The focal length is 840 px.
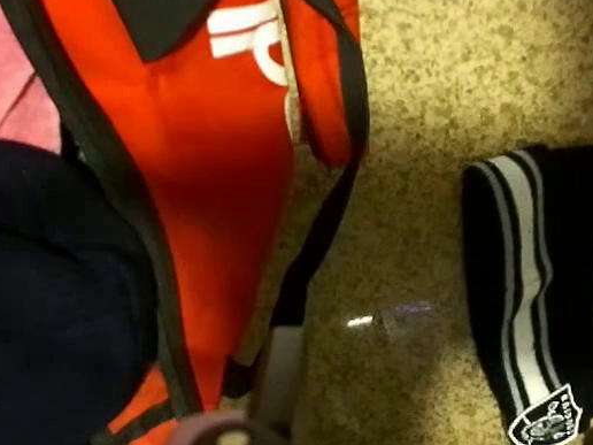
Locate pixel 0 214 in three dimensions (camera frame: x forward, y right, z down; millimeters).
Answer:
(395, -131, -3)

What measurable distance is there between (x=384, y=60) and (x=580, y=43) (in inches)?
4.65

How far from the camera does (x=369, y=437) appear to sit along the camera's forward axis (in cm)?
57.8

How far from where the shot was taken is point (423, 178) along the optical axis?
51.7cm

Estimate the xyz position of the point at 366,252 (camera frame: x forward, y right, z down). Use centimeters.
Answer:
(53.1, 4.4, 1.9)

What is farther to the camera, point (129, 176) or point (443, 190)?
point (443, 190)

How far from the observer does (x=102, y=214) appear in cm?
42.1

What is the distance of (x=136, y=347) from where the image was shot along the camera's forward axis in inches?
16.96

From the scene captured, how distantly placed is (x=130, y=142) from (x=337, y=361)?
0.228m

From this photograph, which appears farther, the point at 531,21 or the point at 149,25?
the point at 531,21

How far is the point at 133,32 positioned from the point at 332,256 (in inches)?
8.22

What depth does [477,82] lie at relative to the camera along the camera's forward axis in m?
0.497

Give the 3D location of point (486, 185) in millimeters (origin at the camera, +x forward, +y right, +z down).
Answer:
(496, 114, -22)

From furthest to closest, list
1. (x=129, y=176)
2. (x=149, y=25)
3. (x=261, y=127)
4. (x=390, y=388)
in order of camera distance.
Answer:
(x=390, y=388) > (x=261, y=127) > (x=129, y=176) > (x=149, y=25)

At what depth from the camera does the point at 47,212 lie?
0.406 metres

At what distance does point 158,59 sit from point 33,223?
0.096m

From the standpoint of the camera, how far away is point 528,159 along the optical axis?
0.496 metres

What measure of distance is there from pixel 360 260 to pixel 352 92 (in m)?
0.116

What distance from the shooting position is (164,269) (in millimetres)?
436

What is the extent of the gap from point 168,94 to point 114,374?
14.1 cm

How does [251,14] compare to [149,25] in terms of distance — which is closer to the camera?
[149,25]

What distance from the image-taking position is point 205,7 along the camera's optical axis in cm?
41.0

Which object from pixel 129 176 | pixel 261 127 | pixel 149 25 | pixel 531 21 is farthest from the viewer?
pixel 531 21
